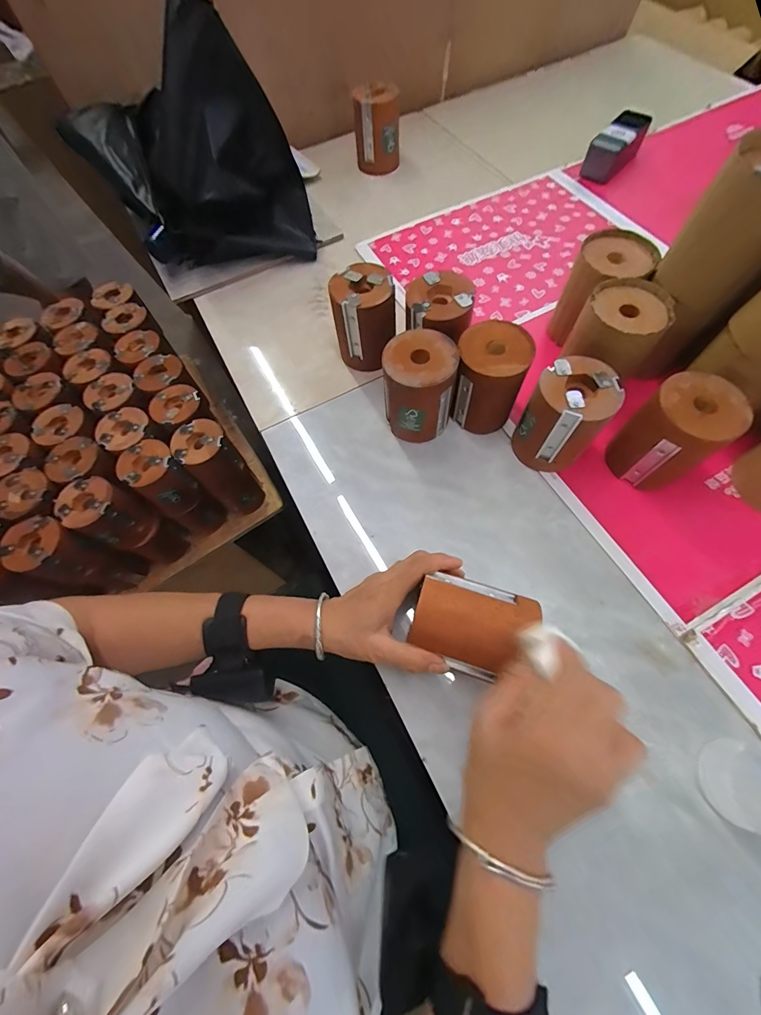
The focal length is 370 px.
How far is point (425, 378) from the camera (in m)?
0.40
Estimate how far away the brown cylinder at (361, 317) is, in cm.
48.0
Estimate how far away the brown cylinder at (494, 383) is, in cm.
43.2
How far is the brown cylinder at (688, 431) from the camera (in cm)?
39.0
